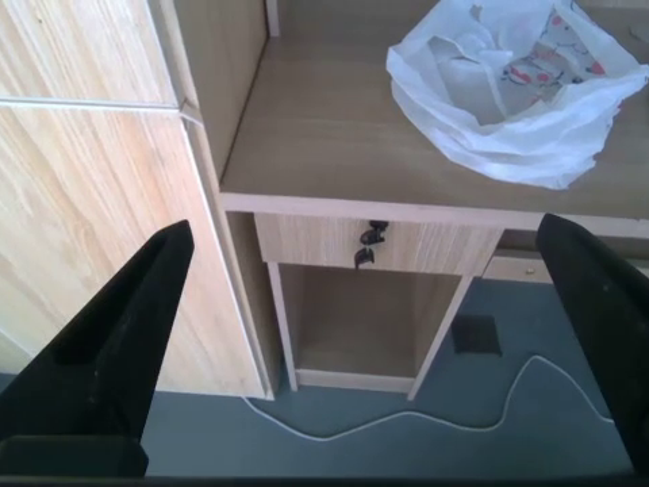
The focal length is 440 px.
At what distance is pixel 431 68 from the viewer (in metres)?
0.585

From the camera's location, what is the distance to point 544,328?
1.194 m

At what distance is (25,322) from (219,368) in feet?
1.245

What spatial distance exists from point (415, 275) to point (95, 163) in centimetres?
80.2

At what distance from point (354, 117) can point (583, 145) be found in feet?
0.857

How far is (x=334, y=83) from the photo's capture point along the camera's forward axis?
1.997 ft

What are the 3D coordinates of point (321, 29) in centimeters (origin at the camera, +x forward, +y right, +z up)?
(69.7, -0.5, 33.7)

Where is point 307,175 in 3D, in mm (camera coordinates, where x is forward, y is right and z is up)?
(504, -19, 78)

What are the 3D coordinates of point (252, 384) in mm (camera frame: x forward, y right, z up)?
(994, -164, -320)

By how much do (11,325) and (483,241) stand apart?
864 millimetres

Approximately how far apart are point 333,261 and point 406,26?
0.406m

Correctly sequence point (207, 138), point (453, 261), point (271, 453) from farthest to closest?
point (271, 453) > point (453, 261) > point (207, 138)

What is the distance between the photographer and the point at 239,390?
1039mm

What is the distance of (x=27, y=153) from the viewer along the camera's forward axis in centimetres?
46.3

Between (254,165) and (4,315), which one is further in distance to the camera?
(4,315)

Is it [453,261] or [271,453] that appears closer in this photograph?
[453,261]

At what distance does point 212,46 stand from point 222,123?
0.079 m

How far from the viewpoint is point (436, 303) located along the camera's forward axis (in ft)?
2.688

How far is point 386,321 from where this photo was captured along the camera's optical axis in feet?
3.562

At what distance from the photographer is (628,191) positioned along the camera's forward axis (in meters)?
0.496

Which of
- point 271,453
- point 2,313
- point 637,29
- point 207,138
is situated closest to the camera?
point 207,138

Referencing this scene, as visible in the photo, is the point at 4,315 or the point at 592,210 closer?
the point at 592,210

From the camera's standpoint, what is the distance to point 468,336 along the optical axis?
1176 mm
